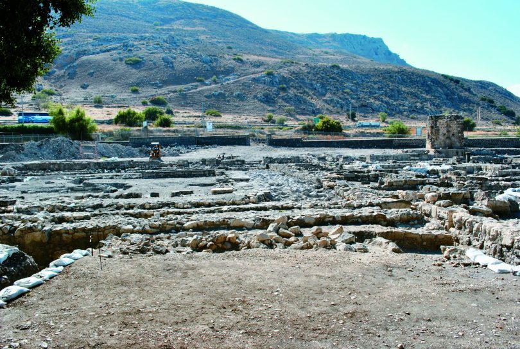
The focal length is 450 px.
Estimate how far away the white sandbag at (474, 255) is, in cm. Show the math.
Opposite edges: (469, 259), (480, 250)
Actual span ≈ 22.2 cm
Span in pixels = √((480 - 469)² + (259 - 250)²) = 14 px
Distance from the camera = focal length · actual span / span in pixels = 450 · 22.2 / 14 = 713.6 cm
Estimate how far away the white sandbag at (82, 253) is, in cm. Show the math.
Opposite edges: (72, 251), (90, 253)
Actual span ≈ 29.6 cm
Span in pixels = √((90 - 72)² + (253 - 251)²) = 18 px
Distance from the camera = focal length · actual span / span in pixels = 450 · 29.6 / 18 = 740.0 cm
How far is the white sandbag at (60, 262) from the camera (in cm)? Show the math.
Opposite edges: (50, 263), (75, 261)
Actual span ≈ 37.4 cm
Span in pixels = √((75 - 50)² + (263 - 261)²) = 25 px
Distance from the camera = focal length · actual span / span in pixels = 450 · 37.4 / 25 = 673.2 cm
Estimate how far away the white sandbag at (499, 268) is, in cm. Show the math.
Opposite edges: (487, 267), (512, 267)
Actual span ≈ 35.8 cm
Span in pixels = 512 - 487 = 25 px
Distance from the camera = focal length · actual span / span in pixels = 450 · 35.8 / 25 = 644.4 cm
